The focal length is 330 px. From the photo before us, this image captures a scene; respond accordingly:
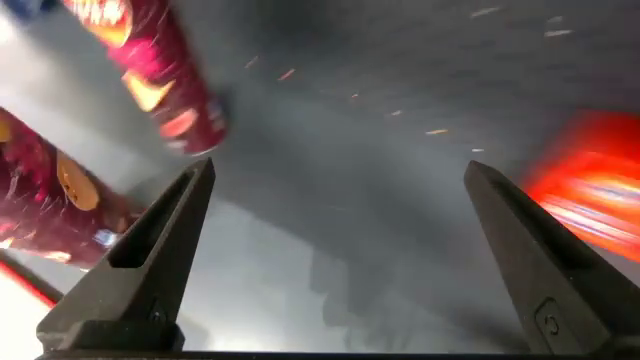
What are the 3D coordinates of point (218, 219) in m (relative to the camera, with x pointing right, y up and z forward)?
(-0.099, -0.040, 0.321)

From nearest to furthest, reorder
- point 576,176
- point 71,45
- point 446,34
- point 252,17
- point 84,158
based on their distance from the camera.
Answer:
point 576,176
point 446,34
point 84,158
point 252,17
point 71,45

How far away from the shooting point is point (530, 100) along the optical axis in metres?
0.36

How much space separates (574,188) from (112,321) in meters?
0.31

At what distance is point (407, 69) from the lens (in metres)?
0.38

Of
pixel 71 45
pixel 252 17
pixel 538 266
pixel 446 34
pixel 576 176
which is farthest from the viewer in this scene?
pixel 71 45

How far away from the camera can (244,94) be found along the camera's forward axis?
405 mm

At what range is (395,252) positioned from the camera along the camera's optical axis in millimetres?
299

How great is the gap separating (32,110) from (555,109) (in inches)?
24.90

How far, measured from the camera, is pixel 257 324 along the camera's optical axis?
270 millimetres

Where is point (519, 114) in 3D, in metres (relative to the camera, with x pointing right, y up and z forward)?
(0.220, 0.071, 0.357)

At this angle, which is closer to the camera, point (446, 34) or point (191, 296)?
point (191, 296)

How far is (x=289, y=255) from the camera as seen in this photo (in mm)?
300

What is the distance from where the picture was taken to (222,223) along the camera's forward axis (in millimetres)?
319

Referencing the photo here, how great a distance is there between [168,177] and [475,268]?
31.7 cm

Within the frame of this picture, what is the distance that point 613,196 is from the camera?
241mm

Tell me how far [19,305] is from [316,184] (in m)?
0.29

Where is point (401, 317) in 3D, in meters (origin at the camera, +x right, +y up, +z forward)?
(0.068, -0.115, 0.270)

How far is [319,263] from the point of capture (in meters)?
0.30

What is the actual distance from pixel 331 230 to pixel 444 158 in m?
0.15

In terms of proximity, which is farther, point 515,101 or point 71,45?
point 71,45

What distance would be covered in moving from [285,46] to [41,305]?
37.4 centimetres

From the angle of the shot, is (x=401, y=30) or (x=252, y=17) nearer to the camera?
(x=401, y=30)
